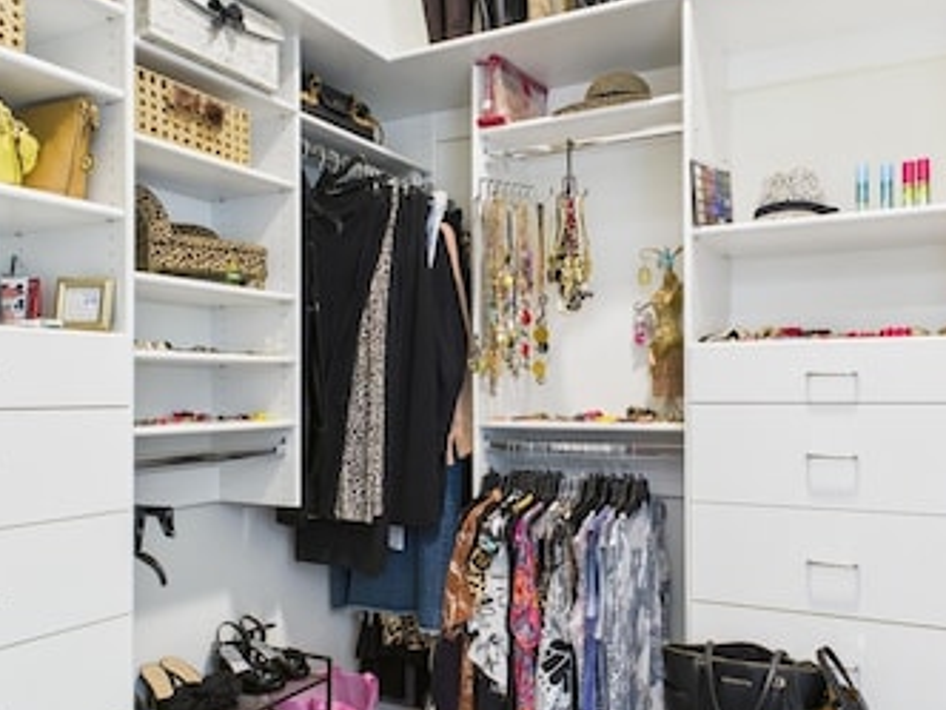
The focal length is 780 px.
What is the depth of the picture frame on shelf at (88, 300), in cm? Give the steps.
Opposite edges: (54, 303), (115, 303)
Actual span ≈ 12.5 cm
Apparent span = 115 - 54 = 61 px
Distance = focal length × actual span / apparent span = 780 × 12.5 / 61 = 159.8 cm
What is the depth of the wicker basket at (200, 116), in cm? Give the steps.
Opposite edges: (134, 97), (251, 141)
Actual span ≈ 30.0 cm
Apparent span = √((251 - 134)² + (141 - 97)²) = 125 px
Distance = focal length × actual span / apparent span = 780 × 30.0 / 125 = 187.2 cm
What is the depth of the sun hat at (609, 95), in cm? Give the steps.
Opposite edges: (557, 109), (651, 93)
Actual span ≈ 27.7 cm
Apparent span = √((651 - 557)² + (109 - 93)²) = 95 px
Distance = focal length × actual span / apparent span = 780 × 27.7 / 95 = 227.4 cm
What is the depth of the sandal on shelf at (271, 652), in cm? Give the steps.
Opposite edges: (240, 616), (307, 676)
Actual span ≈ 26.0 cm
Apparent span = √((307 - 240)² + (676 - 616)²) = 90 px
Distance = focal length × actual span / apparent span = 780 × 26.0 / 90 = 225.3 cm
